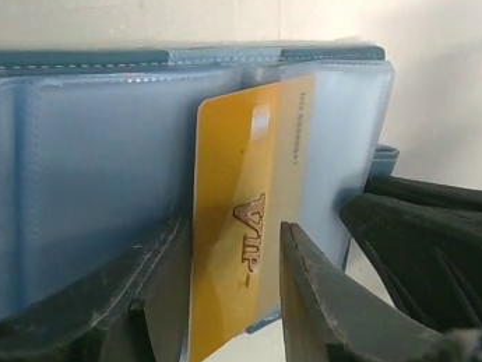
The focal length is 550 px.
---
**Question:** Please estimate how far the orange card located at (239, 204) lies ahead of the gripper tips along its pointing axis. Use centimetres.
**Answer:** About 1.4cm.

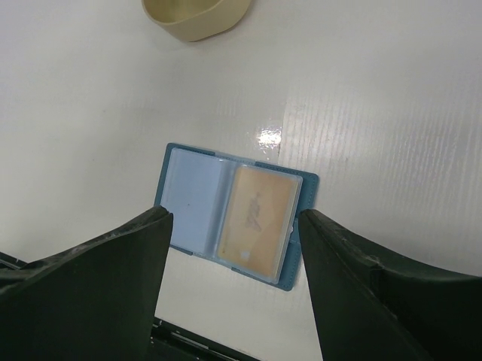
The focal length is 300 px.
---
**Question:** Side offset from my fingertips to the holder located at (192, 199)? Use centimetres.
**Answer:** Left 4.4cm.

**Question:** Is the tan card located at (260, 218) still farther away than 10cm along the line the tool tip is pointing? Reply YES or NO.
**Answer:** NO.

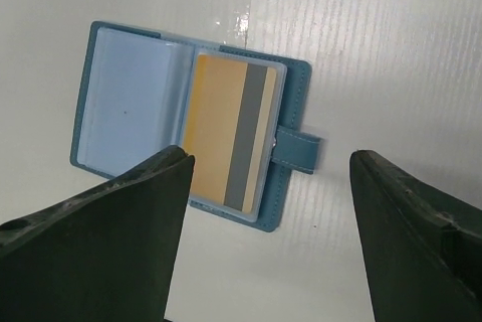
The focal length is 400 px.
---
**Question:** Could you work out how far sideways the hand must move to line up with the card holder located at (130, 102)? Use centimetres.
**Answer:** Left 9.3cm.

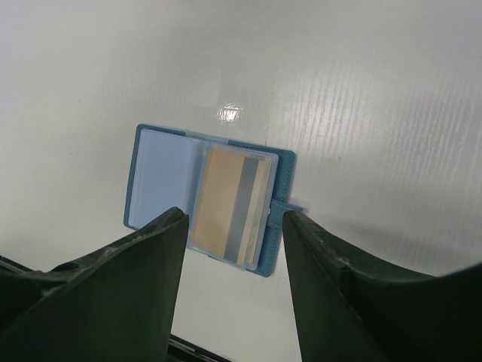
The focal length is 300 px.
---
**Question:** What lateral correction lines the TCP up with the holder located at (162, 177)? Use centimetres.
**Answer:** Left 6.8cm.

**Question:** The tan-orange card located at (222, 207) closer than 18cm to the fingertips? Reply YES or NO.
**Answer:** YES.

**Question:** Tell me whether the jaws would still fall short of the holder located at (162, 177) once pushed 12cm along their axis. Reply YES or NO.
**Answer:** NO.

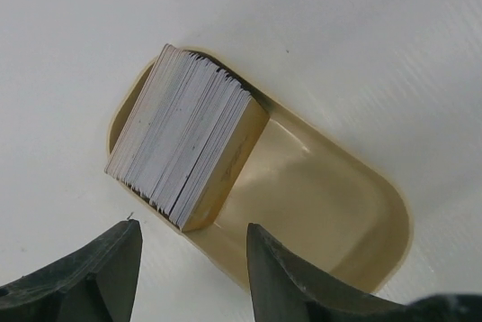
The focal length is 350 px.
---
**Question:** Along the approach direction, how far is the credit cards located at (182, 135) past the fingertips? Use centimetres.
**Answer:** About 6.8cm.

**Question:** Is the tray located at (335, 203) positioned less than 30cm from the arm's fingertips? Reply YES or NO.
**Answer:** YES.

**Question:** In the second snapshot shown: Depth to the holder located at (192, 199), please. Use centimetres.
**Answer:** About 29.4cm.

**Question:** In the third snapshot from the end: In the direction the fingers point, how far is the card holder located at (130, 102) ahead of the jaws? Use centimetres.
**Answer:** About 8.6cm.

